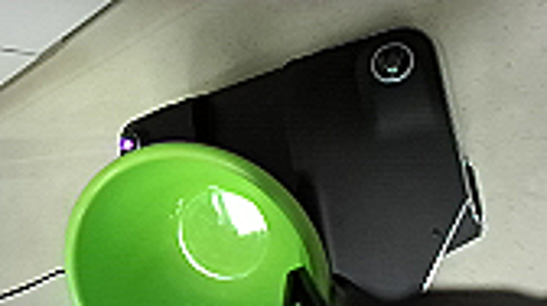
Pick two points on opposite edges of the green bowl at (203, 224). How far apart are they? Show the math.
Physical span ≈ 12.5 cm
Edge pixels: (70, 224), (307, 224)
Span in the image = 307 − 70 = 237 px
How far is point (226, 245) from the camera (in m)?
0.177
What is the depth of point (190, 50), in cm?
88.4
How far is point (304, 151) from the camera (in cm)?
45.2
